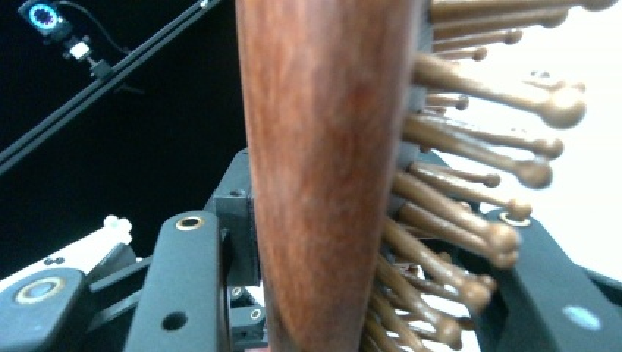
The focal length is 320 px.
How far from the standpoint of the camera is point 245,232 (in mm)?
83

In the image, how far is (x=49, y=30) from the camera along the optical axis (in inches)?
33.30

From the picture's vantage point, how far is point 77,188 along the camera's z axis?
3.259 feet

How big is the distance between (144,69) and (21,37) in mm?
292

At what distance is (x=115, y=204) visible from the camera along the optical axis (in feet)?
3.457

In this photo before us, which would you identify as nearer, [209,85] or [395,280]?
[395,280]

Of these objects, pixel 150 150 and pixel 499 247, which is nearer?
pixel 499 247

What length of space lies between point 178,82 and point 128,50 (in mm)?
163

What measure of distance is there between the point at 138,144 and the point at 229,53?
43.3cm

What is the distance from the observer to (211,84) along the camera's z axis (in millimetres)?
1099

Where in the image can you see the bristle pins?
[470, 182]

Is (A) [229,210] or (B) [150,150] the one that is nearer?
(A) [229,210]

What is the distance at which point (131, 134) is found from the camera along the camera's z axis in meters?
1.022

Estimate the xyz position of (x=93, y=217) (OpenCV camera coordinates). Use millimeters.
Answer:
(-709, 134, 1033)

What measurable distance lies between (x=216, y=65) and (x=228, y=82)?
69 millimetres

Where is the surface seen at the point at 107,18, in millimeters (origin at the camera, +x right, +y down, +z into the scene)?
(-585, -459, 914)

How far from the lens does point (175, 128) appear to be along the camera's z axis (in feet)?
3.542

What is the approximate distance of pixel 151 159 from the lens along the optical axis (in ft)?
3.516
